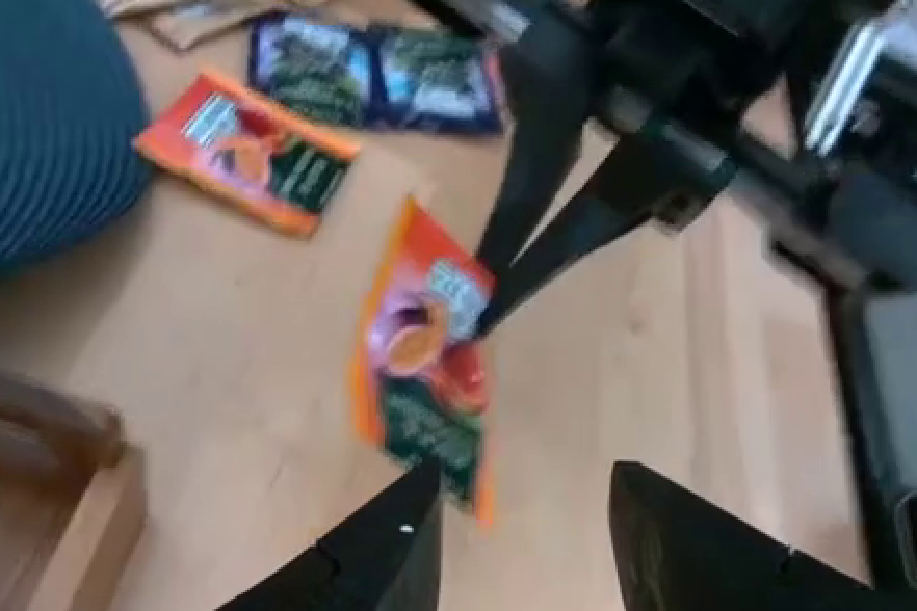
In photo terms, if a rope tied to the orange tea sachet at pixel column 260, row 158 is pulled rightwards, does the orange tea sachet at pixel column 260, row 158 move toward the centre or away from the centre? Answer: toward the centre
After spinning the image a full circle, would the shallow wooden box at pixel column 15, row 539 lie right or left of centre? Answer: left
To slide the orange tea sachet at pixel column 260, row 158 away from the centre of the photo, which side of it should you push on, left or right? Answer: right
